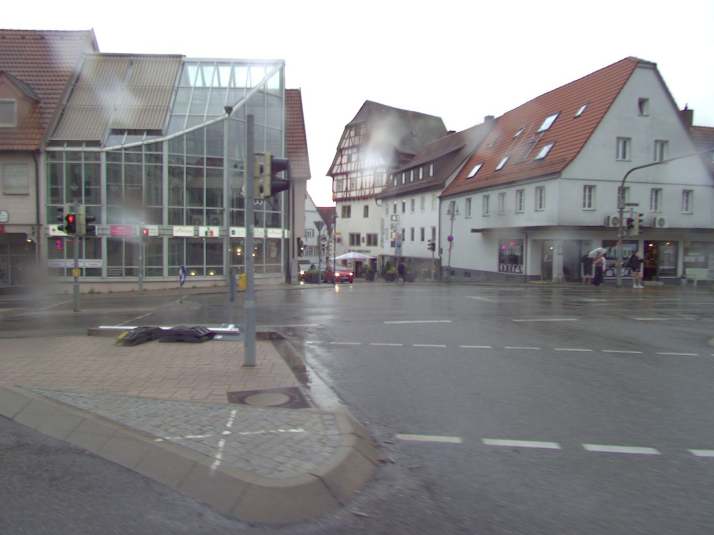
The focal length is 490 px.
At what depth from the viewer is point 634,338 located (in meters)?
8.75

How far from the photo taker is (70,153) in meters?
20.6

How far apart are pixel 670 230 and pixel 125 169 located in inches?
1100

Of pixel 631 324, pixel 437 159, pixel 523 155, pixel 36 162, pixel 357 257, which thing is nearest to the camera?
pixel 631 324

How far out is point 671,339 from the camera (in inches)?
331

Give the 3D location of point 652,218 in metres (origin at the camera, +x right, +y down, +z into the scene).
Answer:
(16.31, -2.67, 28.37)

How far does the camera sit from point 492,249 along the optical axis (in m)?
32.0

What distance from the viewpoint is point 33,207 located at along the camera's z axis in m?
20.3

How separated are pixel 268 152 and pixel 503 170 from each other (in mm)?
28532

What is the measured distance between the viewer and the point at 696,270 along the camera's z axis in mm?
29251

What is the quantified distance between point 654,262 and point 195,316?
34.2 meters

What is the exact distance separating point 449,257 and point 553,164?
11548 mm

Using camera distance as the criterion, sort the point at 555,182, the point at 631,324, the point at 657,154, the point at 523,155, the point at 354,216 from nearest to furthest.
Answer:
the point at 631,324 < the point at 555,182 < the point at 657,154 < the point at 523,155 < the point at 354,216

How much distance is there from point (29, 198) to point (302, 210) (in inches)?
564

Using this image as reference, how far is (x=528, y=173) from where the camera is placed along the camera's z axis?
29095mm

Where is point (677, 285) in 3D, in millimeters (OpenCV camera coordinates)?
(17955, 981, 28995)

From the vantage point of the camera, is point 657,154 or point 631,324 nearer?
point 631,324

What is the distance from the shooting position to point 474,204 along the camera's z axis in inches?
1337

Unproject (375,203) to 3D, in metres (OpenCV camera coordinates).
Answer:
(2.16, -7.58, 60.12)

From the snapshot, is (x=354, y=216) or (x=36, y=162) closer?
(x=36, y=162)

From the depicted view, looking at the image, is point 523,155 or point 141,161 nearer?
point 141,161

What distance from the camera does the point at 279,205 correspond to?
25.5 metres

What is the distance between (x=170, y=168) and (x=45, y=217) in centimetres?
582
